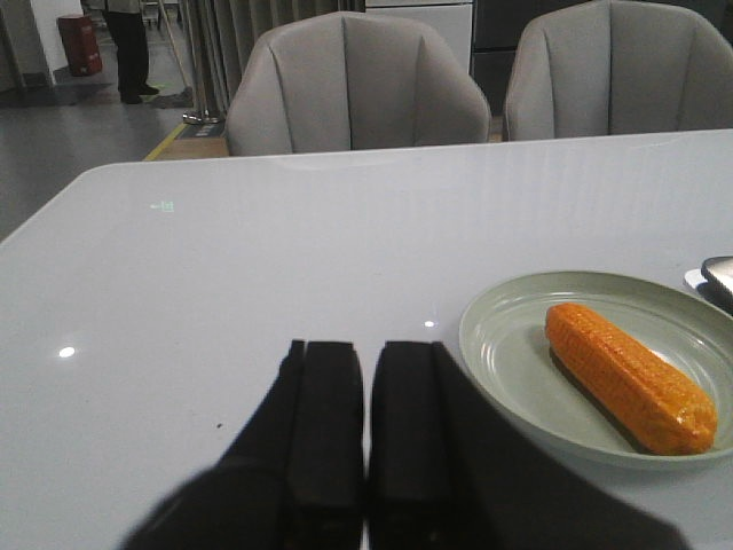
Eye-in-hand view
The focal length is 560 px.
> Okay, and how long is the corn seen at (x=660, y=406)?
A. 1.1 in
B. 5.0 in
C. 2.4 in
B.
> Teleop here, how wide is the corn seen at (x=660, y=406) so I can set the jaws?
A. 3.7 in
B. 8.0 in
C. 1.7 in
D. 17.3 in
C.
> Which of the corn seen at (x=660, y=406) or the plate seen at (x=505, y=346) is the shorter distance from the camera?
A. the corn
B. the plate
A.
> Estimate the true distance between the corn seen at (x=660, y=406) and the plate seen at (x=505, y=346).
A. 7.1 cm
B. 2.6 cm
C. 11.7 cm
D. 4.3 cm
C.
